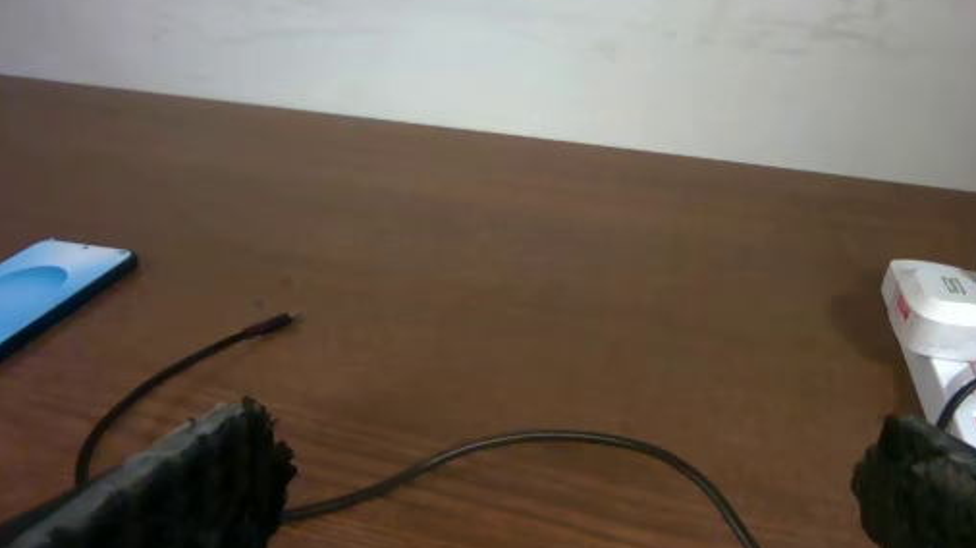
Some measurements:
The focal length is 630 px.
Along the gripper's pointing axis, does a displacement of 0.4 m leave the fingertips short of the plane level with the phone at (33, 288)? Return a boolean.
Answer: False
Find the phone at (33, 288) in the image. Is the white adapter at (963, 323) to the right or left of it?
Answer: right
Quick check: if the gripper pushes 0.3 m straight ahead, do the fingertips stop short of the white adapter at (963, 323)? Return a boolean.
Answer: False
